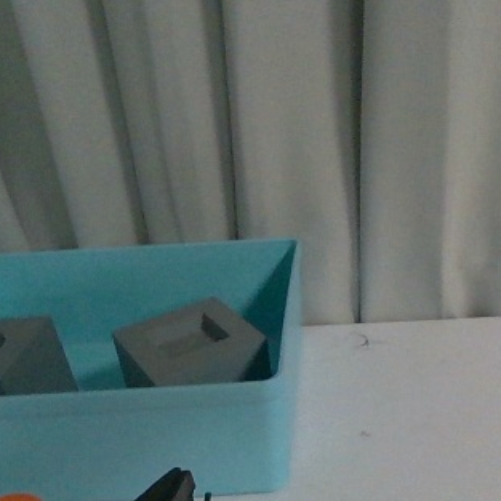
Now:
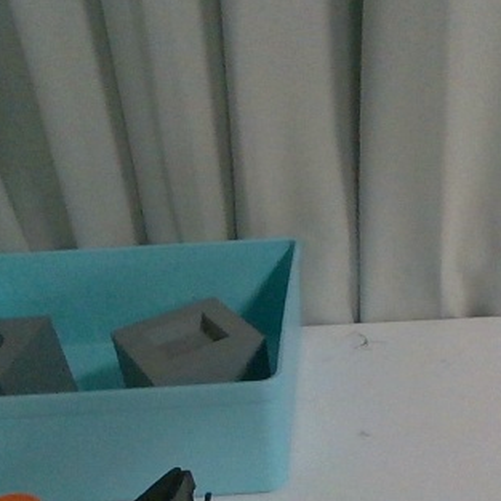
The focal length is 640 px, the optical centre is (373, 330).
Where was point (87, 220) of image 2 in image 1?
[88, 219]
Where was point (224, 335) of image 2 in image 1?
[225, 335]
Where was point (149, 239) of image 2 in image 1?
[150, 239]
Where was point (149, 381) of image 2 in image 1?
[150, 381]
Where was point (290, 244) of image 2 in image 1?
[291, 243]
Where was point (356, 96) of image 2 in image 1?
[357, 96]
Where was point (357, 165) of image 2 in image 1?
[358, 165]
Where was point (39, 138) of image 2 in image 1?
[40, 138]
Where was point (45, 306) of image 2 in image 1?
[46, 306]
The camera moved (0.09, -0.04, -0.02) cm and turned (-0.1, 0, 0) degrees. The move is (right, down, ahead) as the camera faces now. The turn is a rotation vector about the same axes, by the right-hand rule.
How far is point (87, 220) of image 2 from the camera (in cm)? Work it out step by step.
In image 1: (88, 219)
Lens distortion: small
With the camera's turn undone = (88, 219) rotated by (0.1, 0, 0) degrees = (88, 218)
Parallax in y = 218 - 220 = -2 px, too small to triangulate
Estimated depth ~ 57.9 cm
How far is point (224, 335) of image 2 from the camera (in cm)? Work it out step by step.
In image 1: (225, 335)
Lens distortion: small
With the camera's turn undone = (225, 335) rotated by (0.1, 0, 0) degrees = (225, 334)
Parallax in x = 225 - 224 = 1 px, too small to triangulate
Estimated depth ~ 50.1 cm
